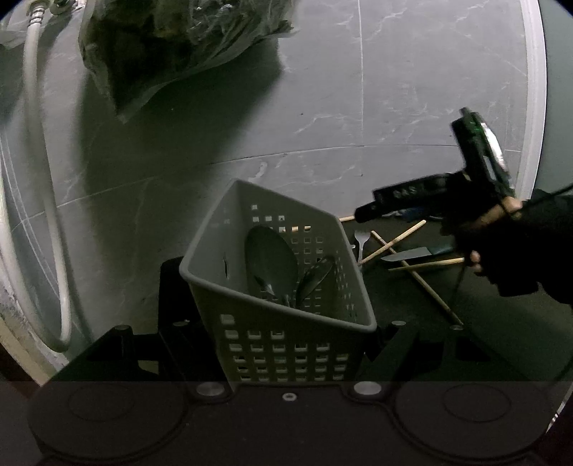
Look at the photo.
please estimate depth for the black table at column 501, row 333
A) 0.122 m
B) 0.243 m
B) 0.243 m
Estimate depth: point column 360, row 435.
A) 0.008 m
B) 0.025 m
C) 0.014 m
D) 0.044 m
D) 0.044 m
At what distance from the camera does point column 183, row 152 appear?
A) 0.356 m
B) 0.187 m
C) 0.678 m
A) 0.356 m
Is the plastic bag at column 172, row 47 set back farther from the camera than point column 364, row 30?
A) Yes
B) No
B) No
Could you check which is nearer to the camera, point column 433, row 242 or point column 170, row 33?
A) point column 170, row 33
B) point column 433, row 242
A) point column 170, row 33
